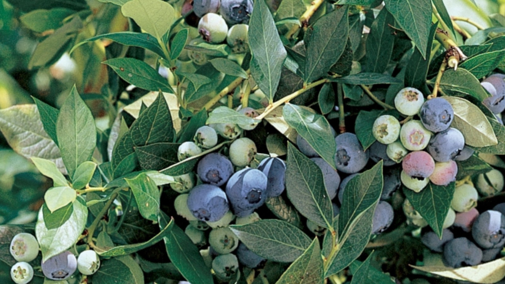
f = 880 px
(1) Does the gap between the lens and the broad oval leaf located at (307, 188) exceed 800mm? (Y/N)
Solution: N
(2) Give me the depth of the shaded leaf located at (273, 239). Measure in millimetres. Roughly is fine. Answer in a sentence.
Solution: It's roughly 352mm from the lens.
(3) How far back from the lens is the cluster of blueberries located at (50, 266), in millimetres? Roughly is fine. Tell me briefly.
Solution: Close to 348mm.
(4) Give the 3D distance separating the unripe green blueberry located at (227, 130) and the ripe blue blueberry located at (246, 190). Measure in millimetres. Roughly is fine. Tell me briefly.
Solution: Roughly 27mm.
